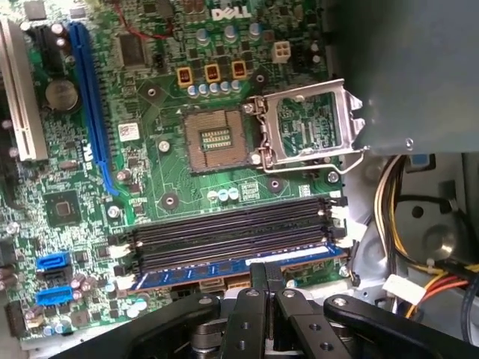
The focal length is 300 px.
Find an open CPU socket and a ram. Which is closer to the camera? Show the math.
Open CPU socket: at (216, 142), depth ≈ 20.7 cm
Ram: at (202, 271), depth ≈ 18.6 cm
Depths: 18.6 < 20.7
Answer: ram
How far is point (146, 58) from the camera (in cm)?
19.8
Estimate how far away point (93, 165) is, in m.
0.200
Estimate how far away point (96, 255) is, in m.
0.204
